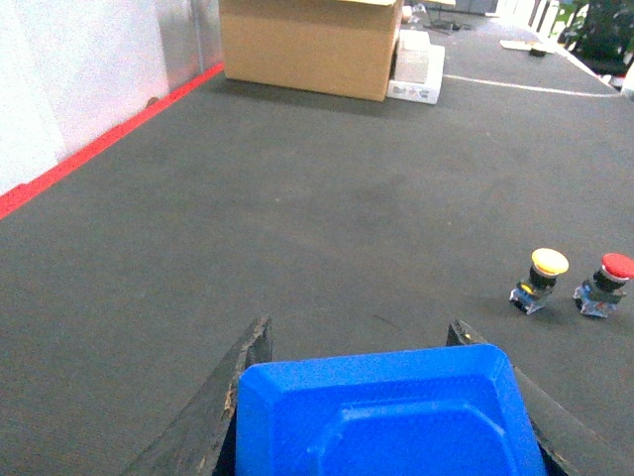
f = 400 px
Operator: Roughly how far is the blue bin at <437, 412> from the red button at <619, 265> in the actual scene? (in millimetres)
Robot: Roughly 514 millimetres.
Operator: the yellow button at <549, 260> how wide
(in millimetres)
Robot: Roughly 39 millimetres.
Operator: Quick one: the yellow button at <549, 260> or the blue bin, which is farther out from the camera?
Robot: The yellow button.
Operator: Estimate how far from the lens the red button at <619, 265> is. (in millimetres)
Robot: Roughly 460 millimetres.
